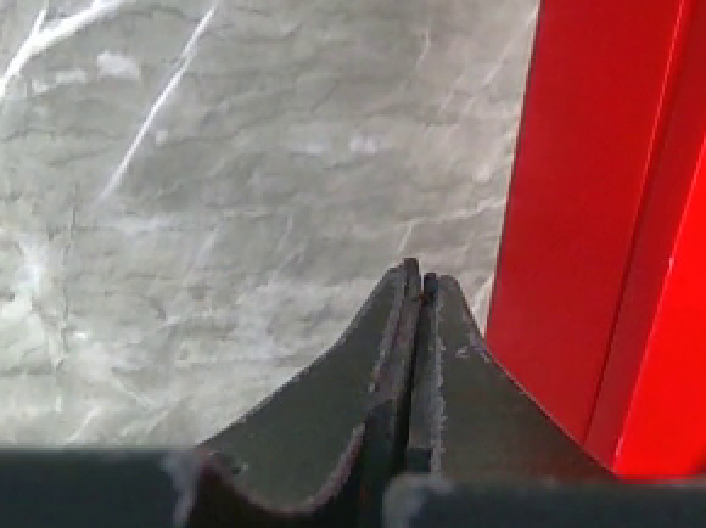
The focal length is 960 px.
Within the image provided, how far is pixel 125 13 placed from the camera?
0.202 metres

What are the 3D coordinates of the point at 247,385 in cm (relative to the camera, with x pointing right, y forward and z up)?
(-2.7, 25.6, -3.1)

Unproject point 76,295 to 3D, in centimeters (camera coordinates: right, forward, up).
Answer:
(-6.3, 22.9, -0.7)

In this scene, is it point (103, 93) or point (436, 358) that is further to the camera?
point (103, 93)

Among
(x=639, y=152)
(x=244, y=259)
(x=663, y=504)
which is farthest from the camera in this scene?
(x=244, y=259)

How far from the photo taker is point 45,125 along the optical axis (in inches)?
8.20

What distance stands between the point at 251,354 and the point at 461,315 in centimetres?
13.7

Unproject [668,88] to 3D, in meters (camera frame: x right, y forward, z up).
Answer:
(0.063, 0.182, 0.035)

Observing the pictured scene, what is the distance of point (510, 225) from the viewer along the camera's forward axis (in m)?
0.251

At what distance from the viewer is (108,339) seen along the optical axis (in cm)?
23.7

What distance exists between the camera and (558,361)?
229 millimetres

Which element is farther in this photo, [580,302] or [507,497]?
[580,302]

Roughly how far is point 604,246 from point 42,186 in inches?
4.86

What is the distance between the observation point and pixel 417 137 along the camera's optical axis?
23.6cm

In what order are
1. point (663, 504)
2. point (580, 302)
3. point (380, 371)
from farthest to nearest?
1. point (580, 302)
2. point (380, 371)
3. point (663, 504)

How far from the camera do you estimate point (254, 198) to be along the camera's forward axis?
230 mm

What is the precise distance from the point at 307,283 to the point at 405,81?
2.25 inches

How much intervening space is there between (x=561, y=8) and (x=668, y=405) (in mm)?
95

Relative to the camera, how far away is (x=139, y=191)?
8.72 inches

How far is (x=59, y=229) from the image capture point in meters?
0.220

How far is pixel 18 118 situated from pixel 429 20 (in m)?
0.093

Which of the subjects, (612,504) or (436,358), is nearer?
(612,504)

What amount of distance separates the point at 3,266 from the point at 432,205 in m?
0.102
